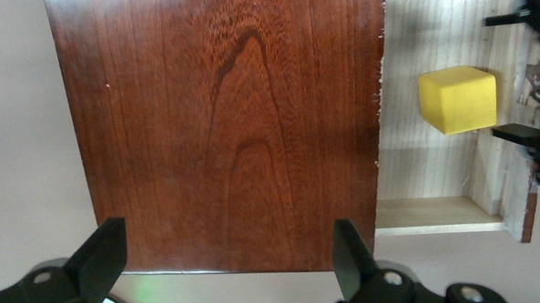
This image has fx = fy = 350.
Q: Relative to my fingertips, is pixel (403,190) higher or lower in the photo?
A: higher
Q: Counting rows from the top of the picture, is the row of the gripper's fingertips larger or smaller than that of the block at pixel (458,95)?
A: larger
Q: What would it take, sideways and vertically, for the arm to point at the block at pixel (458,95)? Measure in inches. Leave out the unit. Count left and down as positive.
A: -7.7, -2.2
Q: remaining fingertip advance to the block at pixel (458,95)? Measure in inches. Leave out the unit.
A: 6.1
